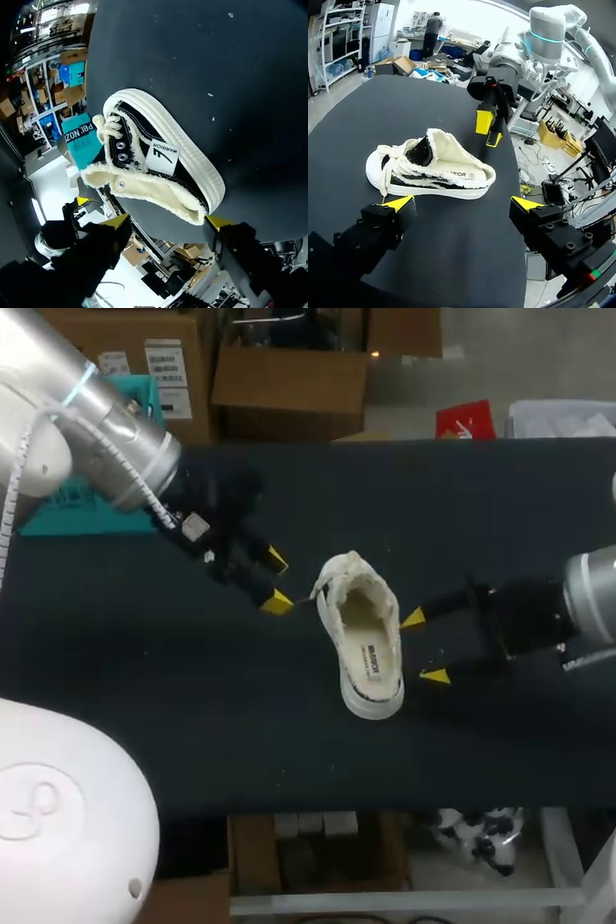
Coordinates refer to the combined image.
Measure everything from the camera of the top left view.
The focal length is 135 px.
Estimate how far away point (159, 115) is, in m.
0.173
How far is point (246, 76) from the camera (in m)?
0.085
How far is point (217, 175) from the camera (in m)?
0.161
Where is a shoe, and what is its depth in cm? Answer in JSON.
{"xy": [157, 161], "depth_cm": 15.0}
